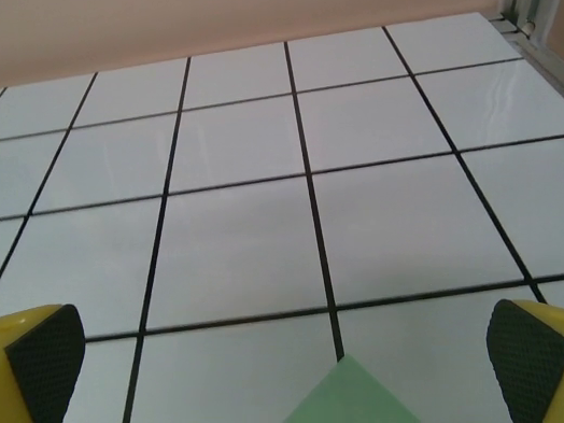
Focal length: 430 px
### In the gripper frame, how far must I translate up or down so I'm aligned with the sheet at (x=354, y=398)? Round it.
10 centimeters down

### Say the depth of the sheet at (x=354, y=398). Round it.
approx. 18 centimeters

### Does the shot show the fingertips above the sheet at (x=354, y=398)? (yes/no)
yes

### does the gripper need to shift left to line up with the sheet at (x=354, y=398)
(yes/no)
no

